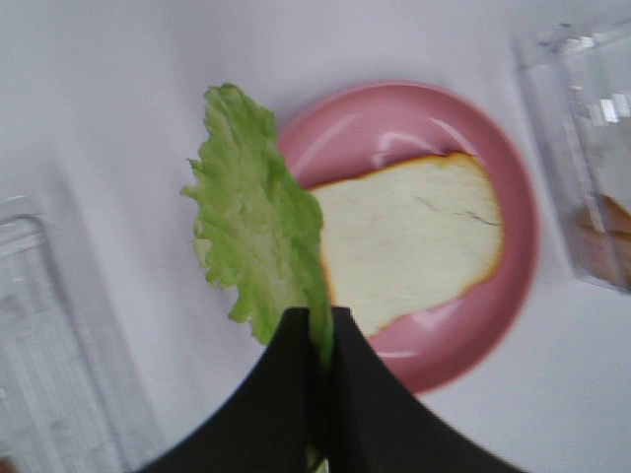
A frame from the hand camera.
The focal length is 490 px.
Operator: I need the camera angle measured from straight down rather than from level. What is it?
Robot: 14 degrees
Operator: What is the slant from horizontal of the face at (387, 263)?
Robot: 2 degrees
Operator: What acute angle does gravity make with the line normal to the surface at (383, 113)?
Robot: 29 degrees
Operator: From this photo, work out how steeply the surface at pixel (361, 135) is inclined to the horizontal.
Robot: 6 degrees
